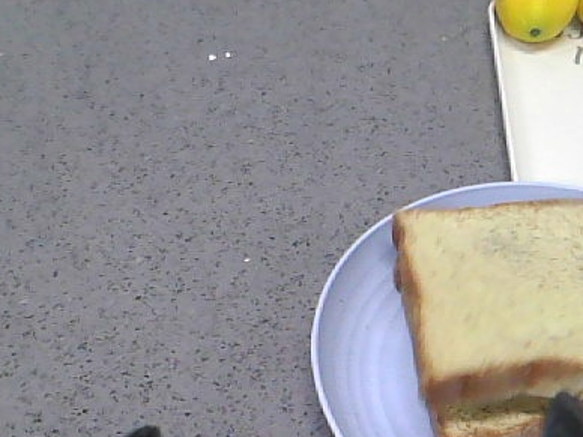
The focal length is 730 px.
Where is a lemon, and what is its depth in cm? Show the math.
Location: (541, 24)
Opposite edges: (499, 18), (571, 18)
Size in pixels = 571 - 499 = 72 px
Real size ≈ 5.1 cm
Depth = focal length × real size / size in pixels = 730 × 5.1 / 72 = 51.7 cm
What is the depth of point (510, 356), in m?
0.29
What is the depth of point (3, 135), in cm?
47.1
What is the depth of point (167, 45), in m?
0.55
